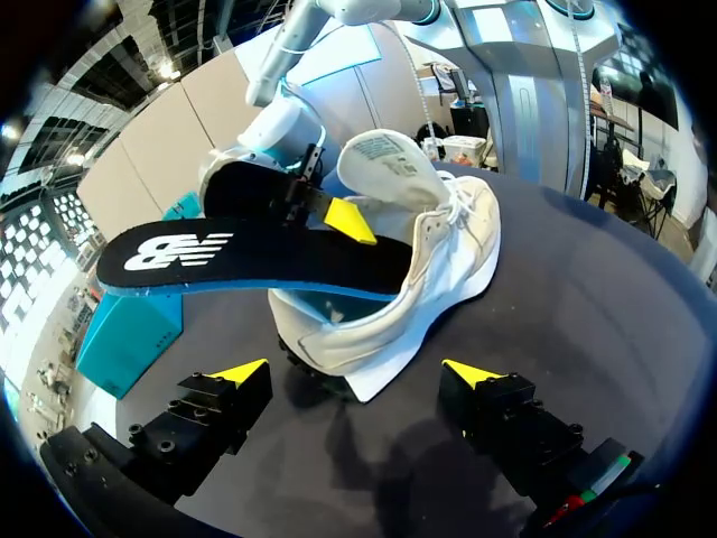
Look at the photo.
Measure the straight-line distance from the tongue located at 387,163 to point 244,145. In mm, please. 220 mm
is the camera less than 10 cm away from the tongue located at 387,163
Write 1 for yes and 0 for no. 0
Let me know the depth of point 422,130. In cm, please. 219.6 cm
